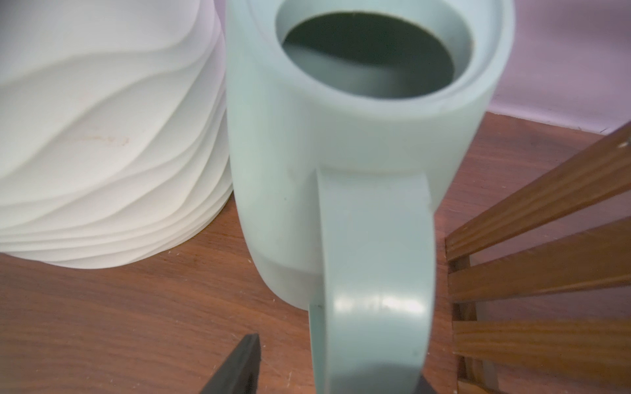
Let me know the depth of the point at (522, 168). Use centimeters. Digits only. 26.0
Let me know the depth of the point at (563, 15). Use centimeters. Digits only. 21.6
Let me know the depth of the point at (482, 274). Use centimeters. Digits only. 16.7
